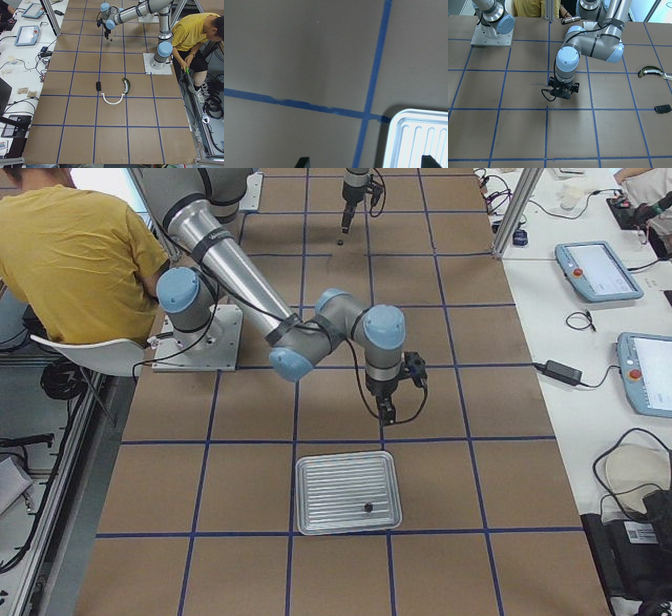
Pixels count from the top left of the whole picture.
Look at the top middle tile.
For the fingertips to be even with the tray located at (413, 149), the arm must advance 0.114 meters.
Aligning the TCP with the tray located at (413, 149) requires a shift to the right.
